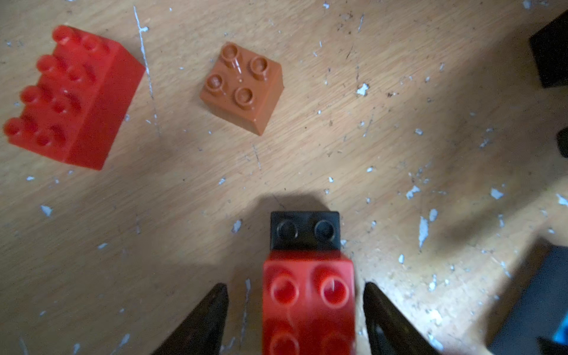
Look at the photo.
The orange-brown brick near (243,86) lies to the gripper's left.
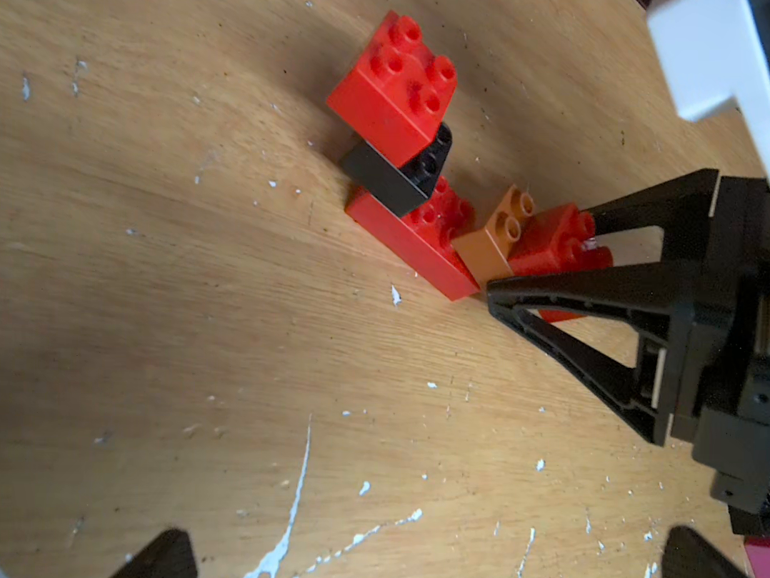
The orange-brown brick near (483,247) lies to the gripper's right.
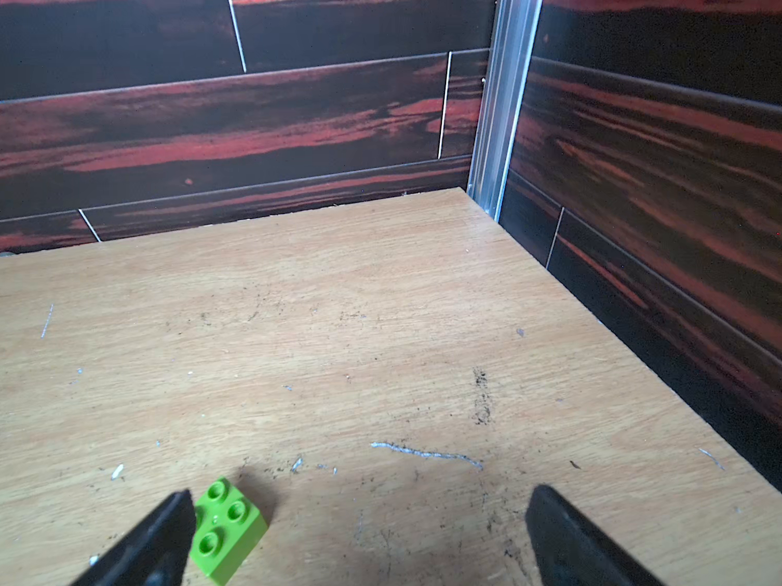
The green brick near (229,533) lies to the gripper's left.
